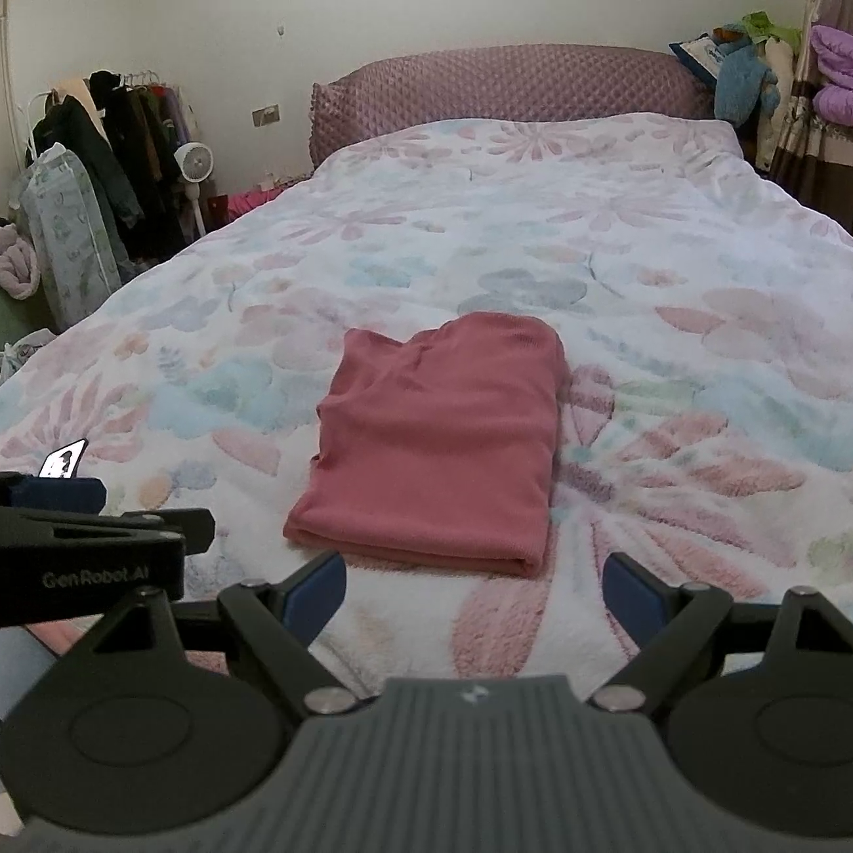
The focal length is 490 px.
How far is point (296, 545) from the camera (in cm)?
31.6
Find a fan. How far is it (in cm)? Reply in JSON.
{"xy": [192, 158], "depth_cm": 190.2}
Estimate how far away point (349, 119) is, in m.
1.857
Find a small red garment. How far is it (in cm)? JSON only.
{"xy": [433, 463], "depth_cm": 35.4}
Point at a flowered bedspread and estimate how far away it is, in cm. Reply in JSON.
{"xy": [775, 416], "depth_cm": 39.3}
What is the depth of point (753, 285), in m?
0.618
